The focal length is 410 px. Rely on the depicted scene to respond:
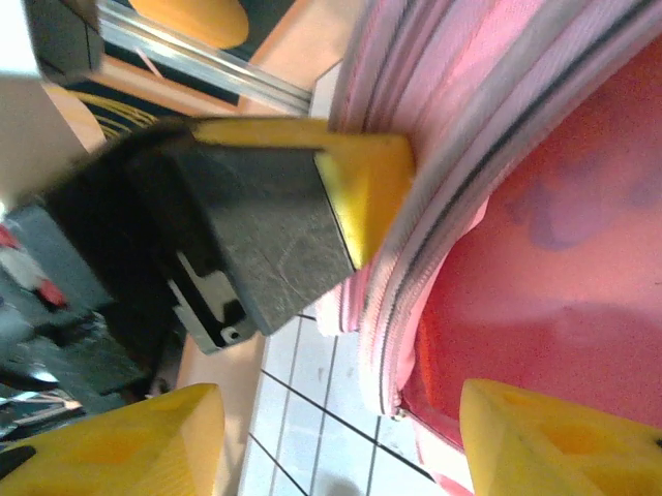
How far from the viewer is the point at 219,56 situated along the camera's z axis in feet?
2.206

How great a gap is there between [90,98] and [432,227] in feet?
2.212

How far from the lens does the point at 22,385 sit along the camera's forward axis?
0.114m

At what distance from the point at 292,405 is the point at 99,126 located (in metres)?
0.501

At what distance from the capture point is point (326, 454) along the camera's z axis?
456 millimetres

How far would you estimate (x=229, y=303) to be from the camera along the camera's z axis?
124 millimetres

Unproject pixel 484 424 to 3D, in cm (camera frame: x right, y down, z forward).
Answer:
(3.0, 3.4, 7.9)

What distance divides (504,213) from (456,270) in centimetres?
4.7

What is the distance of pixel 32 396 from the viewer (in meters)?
0.118

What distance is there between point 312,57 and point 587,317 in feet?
1.903

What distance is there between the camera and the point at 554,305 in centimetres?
21.3

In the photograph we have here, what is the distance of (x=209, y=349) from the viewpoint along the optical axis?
125mm

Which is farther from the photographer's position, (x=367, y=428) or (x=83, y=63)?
(x=367, y=428)

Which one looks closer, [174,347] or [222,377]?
[174,347]

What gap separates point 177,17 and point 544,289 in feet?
2.070

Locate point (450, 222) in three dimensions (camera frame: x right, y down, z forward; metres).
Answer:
(0.030, -0.007, 0.101)

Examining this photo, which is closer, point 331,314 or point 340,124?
point 340,124

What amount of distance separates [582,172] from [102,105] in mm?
653

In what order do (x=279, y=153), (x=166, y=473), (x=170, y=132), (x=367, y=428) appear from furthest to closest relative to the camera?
1. (x=367, y=428)
2. (x=170, y=132)
3. (x=279, y=153)
4. (x=166, y=473)

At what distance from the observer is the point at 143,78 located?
64.4cm

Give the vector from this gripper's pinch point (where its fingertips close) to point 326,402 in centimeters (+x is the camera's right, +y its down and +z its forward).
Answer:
(-0.7, 14.1, 38.4)

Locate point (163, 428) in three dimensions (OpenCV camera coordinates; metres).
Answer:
(-0.029, 0.030, 0.070)

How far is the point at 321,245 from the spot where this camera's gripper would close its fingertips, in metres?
0.040

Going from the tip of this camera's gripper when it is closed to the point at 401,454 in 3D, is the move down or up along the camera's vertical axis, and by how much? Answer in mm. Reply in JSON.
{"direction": "down", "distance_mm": 144}

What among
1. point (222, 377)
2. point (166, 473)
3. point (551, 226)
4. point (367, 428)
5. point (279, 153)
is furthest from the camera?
point (222, 377)

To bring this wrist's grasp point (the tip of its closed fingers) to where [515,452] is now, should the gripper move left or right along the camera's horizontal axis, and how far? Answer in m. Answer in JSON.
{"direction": "right", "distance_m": 0.028}

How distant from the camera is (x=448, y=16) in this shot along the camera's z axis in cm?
9.5
